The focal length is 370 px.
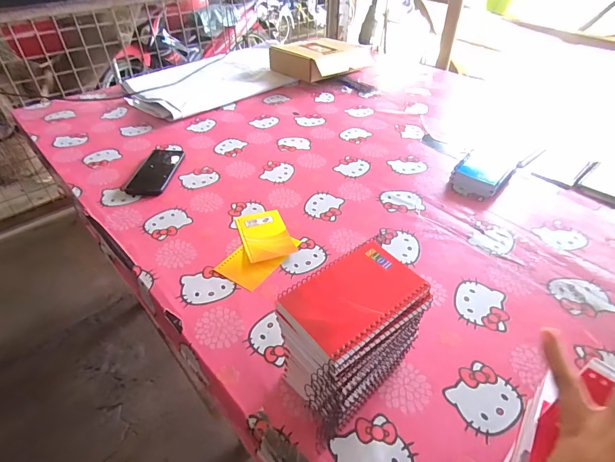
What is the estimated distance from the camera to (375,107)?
107.0 centimetres

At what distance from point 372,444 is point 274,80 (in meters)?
1.098

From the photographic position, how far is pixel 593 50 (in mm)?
1486

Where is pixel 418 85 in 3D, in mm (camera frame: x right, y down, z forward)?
(375, -495, 1240)

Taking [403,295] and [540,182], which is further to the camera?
[540,182]

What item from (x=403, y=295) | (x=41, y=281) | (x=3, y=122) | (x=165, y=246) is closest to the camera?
(x=403, y=295)

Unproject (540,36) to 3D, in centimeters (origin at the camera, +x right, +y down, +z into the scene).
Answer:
(103.5, -86.1, 162.5)

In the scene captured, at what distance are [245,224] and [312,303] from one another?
34.6 centimetres

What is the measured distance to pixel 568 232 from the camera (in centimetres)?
65.4

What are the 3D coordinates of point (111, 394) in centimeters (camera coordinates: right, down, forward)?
(-70.6, 59.0, 131.8)

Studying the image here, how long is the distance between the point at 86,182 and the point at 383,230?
24.17 inches

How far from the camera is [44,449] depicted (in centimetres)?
124.9

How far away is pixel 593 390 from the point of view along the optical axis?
0.752ft

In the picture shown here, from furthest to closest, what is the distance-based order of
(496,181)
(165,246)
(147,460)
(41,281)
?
(41,281) > (147,460) > (496,181) > (165,246)

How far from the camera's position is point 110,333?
1.468 meters

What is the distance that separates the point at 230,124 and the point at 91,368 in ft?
3.560

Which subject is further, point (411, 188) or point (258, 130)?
point (258, 130)

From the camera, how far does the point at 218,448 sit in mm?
1199

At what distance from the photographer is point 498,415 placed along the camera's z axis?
1.353 ft

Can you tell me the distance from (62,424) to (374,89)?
1.558 meters

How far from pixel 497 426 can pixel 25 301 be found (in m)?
1.543

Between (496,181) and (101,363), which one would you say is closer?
(496,181)

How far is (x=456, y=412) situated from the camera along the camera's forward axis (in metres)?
0.417
